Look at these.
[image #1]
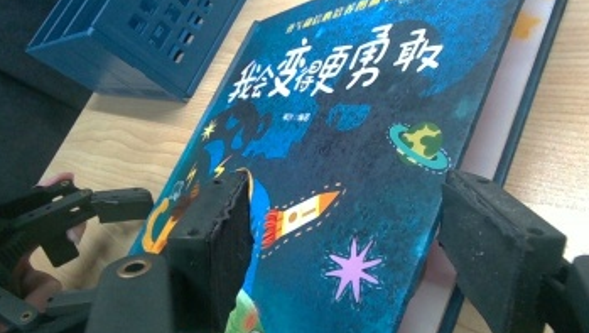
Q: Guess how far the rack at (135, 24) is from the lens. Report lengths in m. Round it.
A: 0.30m
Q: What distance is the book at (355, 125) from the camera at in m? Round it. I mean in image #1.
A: 0.17m
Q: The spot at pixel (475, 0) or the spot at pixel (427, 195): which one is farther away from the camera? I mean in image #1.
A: The spot at pixel (475, 0)
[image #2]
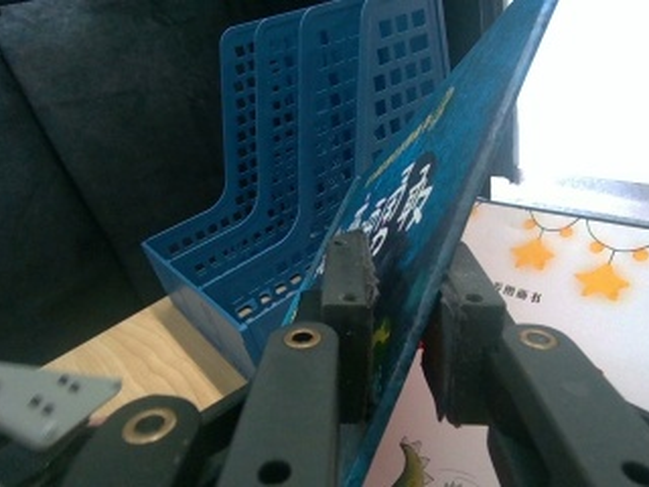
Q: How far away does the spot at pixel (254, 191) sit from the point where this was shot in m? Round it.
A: 0.57m
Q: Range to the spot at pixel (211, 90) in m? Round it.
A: 1.24m
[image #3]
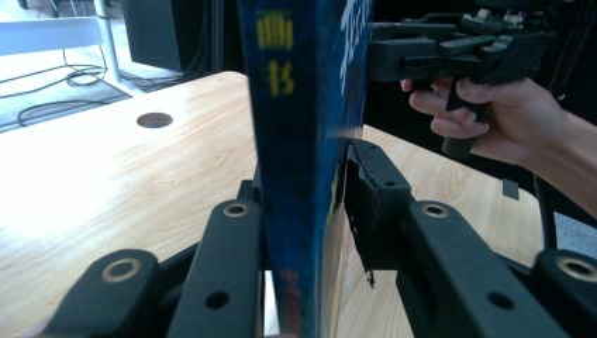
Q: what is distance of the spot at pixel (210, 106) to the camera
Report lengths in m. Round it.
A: 0.49m
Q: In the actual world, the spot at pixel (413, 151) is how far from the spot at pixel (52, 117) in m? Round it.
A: 1.61m
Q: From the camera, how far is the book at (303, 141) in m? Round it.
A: 0.05m
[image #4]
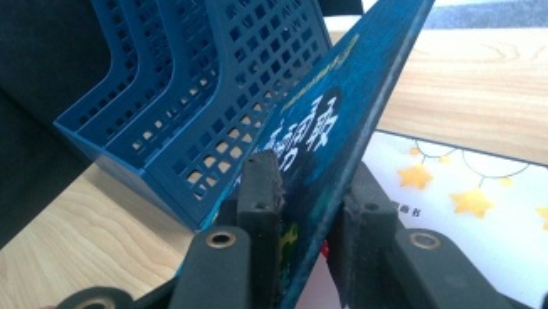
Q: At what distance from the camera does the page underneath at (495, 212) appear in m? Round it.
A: 0.25m
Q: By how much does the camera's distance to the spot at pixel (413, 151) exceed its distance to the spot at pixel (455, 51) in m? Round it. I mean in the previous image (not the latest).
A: 0.30m
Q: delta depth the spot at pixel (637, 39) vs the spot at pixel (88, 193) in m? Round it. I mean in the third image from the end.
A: 0.19m
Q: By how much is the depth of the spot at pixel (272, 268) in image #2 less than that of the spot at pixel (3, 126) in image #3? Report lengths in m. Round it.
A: 0.89m
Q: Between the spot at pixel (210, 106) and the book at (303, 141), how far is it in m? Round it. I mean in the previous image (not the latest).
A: 0.48m
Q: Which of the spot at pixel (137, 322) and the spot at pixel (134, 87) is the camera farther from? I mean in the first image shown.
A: The spot at pixel (134, 87)
